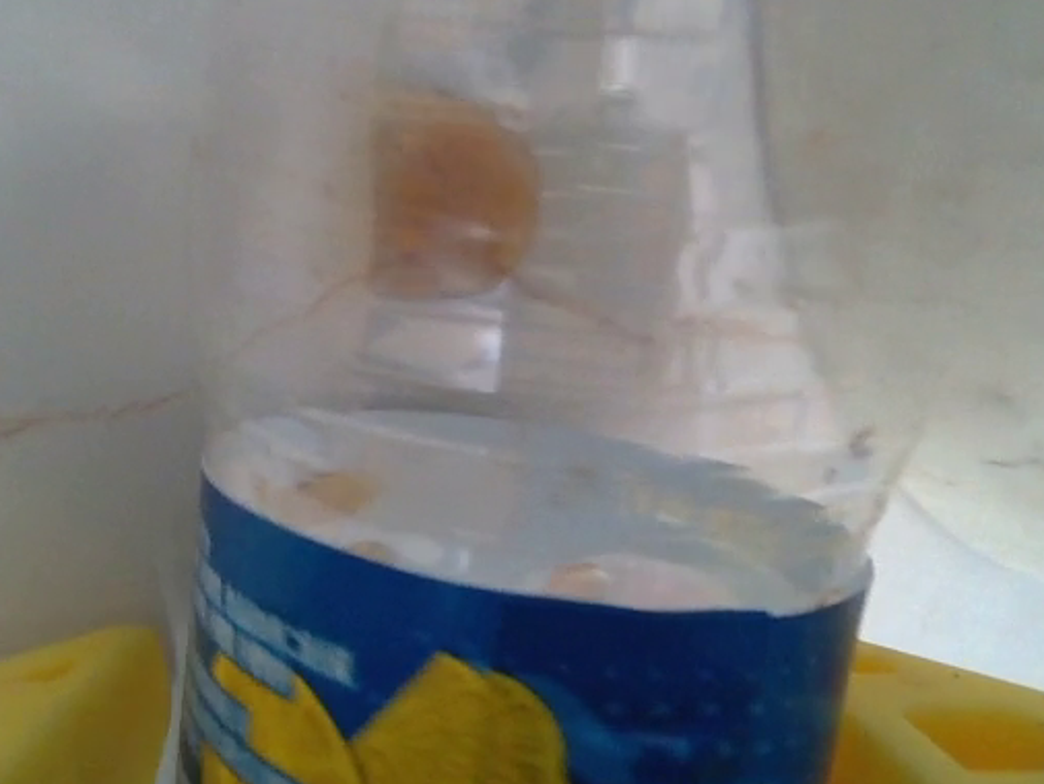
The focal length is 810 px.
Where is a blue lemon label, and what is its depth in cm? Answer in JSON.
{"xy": [382, 710], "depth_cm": 6.0}
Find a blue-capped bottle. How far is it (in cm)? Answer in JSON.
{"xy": [562, 376], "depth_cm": 10.8}
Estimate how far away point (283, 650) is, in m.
0.064
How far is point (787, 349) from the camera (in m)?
0.121
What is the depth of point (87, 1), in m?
0.080
